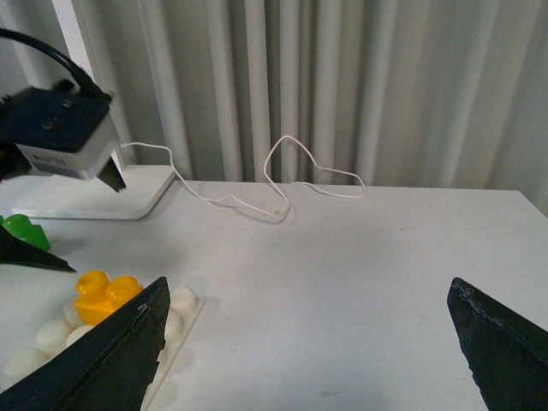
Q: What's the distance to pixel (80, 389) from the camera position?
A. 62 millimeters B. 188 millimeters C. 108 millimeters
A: A
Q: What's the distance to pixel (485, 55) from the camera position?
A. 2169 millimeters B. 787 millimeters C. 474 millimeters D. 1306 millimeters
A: C
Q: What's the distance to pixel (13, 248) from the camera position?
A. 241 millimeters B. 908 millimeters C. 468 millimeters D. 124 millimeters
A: A
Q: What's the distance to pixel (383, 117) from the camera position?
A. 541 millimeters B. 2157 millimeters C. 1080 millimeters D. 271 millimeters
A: A
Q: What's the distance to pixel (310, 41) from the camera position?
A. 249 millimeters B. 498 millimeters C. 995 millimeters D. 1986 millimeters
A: B
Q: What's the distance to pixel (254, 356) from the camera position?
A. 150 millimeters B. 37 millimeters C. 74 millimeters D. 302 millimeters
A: D
